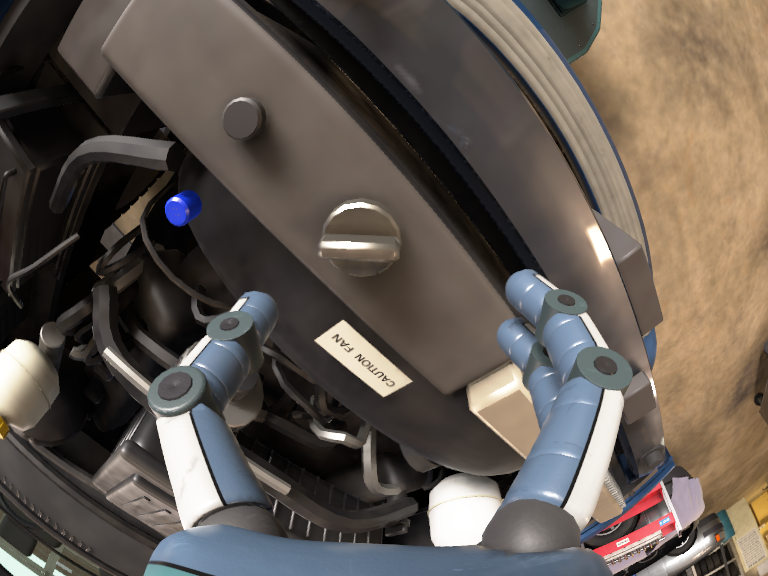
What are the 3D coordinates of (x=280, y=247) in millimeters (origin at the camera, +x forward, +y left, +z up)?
(276, 85, 33)

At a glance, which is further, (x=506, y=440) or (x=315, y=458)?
(x=315, y=458)

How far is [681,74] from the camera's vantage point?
0.88m

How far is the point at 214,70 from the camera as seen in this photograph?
17.3 cm

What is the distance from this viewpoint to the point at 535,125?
0.18m

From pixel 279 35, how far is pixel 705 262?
215.1cm

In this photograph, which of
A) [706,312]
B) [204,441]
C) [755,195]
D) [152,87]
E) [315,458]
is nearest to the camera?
[204,441]

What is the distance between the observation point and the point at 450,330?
0.27 metres

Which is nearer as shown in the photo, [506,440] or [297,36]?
[506,440]

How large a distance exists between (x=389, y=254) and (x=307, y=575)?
181mm

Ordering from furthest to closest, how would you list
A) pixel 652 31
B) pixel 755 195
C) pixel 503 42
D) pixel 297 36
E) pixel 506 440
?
pixel 755 195
pixel 652 31
pixel 503 42
pixel 297 36
pixel 506 440

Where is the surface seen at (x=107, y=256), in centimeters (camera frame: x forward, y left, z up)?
(34.4, 35.4, 4.0)

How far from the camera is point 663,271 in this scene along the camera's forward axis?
1.36 m

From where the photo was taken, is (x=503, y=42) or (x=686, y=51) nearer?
(x=503, y=42)

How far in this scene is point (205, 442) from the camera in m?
0.06

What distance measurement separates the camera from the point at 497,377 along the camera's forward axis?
28.6 centimetres

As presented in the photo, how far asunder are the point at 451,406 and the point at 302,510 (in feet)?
0.83

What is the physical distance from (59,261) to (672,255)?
2190mm

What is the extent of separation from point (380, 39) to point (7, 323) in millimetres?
807

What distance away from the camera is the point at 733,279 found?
1.35 meters

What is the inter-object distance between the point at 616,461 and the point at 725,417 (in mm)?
3396

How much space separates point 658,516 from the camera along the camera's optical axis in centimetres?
181.3

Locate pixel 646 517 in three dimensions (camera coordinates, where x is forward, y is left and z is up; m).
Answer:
(1.888, -2.244, -1.962)
